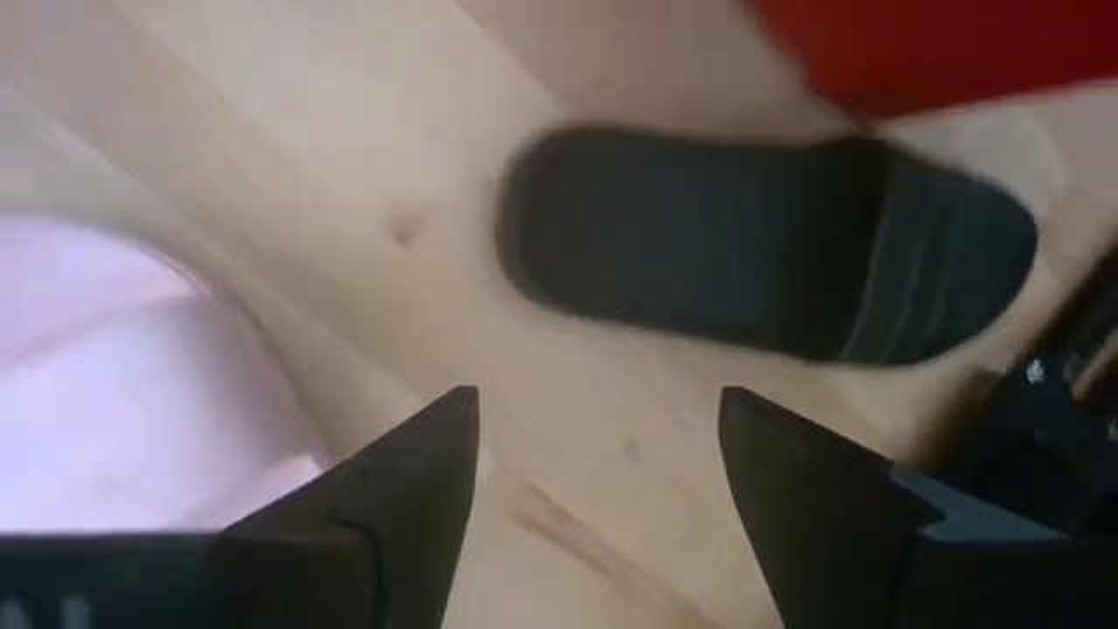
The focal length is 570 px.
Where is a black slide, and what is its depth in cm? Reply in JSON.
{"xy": [825, 252], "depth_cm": 25.0}
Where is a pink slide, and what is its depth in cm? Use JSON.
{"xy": [161, 437], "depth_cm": 18.8}
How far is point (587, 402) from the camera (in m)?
0.281
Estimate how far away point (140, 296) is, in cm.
20.7
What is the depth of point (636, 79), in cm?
26.4
